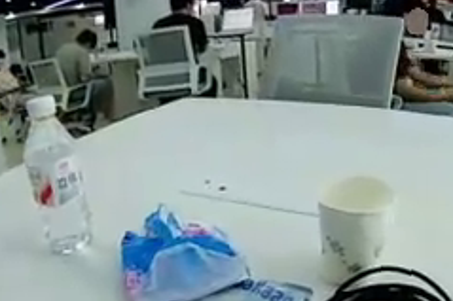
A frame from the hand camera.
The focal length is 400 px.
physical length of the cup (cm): 8.8
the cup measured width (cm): 6.1
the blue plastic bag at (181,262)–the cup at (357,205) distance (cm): 16.3
